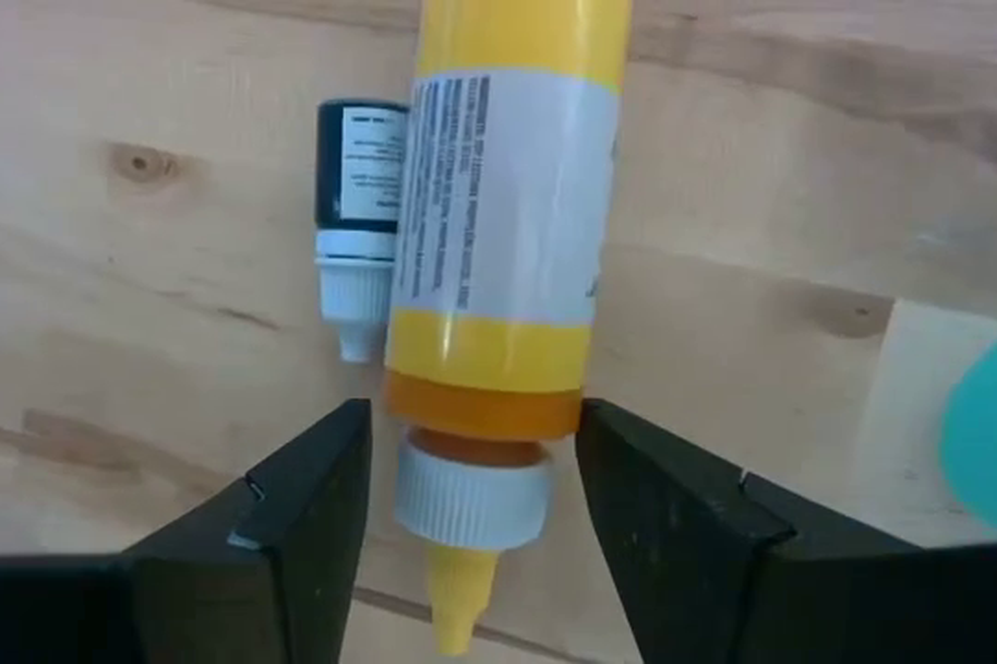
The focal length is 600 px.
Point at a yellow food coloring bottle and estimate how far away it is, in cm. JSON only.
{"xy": [506, 222], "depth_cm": 8.9}
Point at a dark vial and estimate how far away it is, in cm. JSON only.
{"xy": [360, 185], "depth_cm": 10.7}
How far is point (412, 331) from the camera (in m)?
0.097
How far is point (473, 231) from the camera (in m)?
0.092
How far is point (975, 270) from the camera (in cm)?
10.9
